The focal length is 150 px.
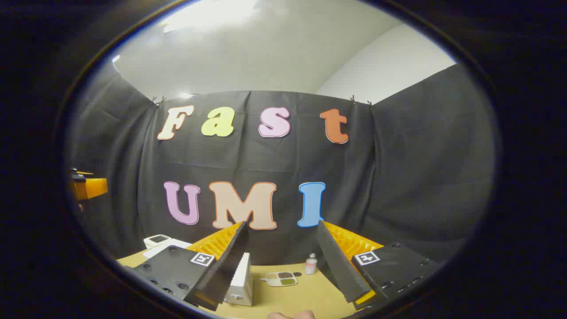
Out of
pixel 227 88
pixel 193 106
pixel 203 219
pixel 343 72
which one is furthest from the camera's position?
pixel 227 88

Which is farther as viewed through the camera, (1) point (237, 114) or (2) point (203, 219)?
(1) point (237, 114)

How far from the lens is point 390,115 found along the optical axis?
0.772 meters

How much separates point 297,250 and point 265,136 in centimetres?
85.8

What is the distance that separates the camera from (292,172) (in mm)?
838

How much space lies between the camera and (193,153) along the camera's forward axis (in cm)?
72.7

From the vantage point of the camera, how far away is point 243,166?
784 millimetres

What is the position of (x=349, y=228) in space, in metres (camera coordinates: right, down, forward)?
(0.476, 0.546, 0.848)

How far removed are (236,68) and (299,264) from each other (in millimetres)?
2678

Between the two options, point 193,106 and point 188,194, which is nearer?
point 188,194

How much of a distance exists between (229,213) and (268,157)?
0.441 meters

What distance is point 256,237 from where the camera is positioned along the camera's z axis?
0.728m

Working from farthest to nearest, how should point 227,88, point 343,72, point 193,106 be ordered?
point 227,88
point 343,72
point 193,106

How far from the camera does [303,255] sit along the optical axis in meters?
0.755

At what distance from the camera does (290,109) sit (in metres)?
0.901

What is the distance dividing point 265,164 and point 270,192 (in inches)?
7.49

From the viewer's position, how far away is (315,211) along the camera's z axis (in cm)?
82.7

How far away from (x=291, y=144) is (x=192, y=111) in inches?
29.56

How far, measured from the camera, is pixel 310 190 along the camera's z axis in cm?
84.1

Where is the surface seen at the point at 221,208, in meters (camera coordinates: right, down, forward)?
(-0.356, 0.291, 0.709)

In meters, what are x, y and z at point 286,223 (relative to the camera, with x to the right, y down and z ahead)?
(0.013, 0.412, 0.782)

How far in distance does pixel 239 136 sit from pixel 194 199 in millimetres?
502

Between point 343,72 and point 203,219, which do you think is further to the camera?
point 343,72
